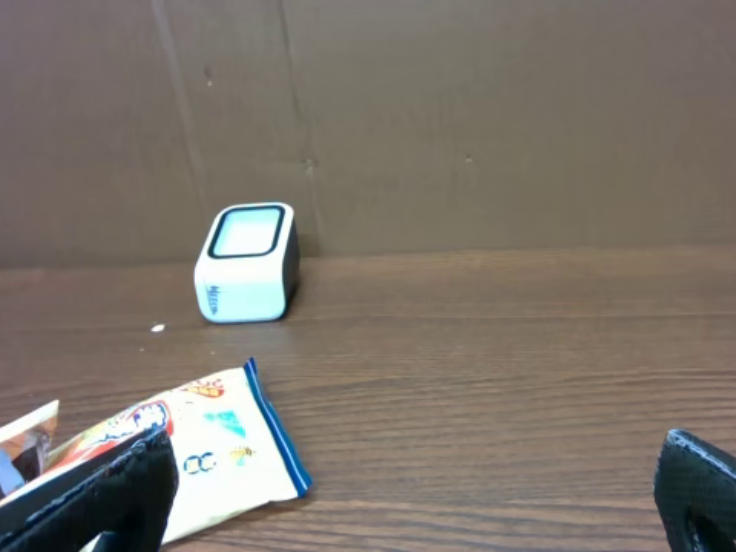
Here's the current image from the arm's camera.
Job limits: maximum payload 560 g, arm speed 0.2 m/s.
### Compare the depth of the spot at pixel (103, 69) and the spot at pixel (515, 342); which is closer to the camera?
spot at pixel (515, 342)

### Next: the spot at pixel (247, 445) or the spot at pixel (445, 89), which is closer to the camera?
spot at pixel (247, 445)

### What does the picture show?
A white cube-like device and a white snack packet with a blue edge sit on a brown wood-grain surface in front of a plain brown wall, with dark gripper fingers at the lower corners.

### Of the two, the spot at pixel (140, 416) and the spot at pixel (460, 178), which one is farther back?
spot at pixel (460, 178)

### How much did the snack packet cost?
The photo can't tell me its price.

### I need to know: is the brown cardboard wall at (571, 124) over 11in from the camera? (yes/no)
Yes.

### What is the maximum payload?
560 g

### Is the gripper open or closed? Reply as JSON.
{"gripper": "open"}

